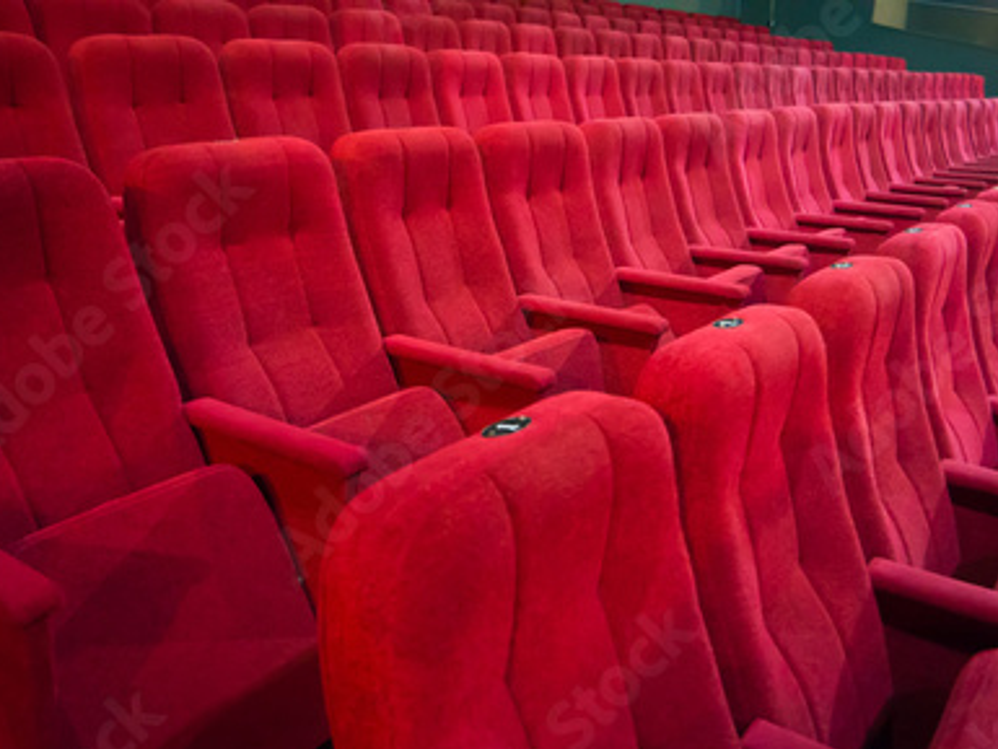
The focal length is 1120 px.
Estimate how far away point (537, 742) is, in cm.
107.8
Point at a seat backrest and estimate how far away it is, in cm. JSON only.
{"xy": [760, 530], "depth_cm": 143.4}
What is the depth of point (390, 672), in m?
0.96
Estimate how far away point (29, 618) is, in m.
1.31
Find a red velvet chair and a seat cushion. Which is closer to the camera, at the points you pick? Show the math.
Red velvet chair: at (278, 325), depth ≈ 227.0 cm
Seat cushion: at (986, 734), depth ≈ 136.7 cm
Compare the depths: 136.7 < 227.0
Closer to the camera: seat cushion
